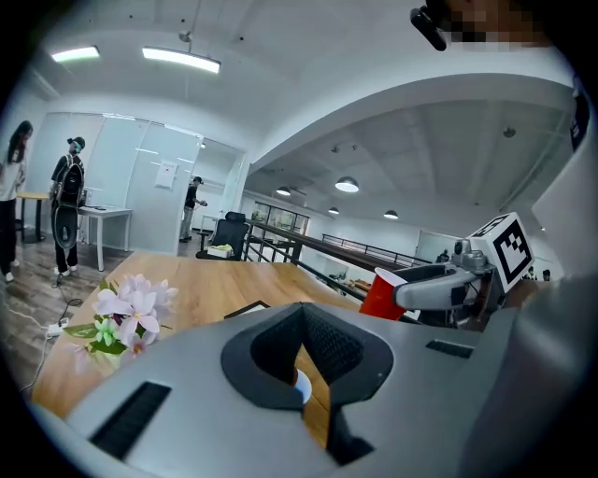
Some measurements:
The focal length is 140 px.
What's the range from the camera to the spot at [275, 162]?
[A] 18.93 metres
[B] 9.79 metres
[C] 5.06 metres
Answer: C
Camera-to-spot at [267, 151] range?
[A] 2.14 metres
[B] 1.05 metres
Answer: A
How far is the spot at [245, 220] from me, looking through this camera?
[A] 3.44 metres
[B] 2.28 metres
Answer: B
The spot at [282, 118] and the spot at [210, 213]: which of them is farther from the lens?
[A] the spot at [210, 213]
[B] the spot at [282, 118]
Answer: A
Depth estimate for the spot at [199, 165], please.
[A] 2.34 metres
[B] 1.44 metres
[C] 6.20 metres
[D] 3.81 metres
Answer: D
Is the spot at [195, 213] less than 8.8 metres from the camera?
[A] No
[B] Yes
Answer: B
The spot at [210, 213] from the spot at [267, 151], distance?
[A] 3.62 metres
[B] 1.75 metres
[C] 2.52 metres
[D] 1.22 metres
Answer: A
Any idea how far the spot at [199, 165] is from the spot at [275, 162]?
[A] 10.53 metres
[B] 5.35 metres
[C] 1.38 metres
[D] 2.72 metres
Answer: D
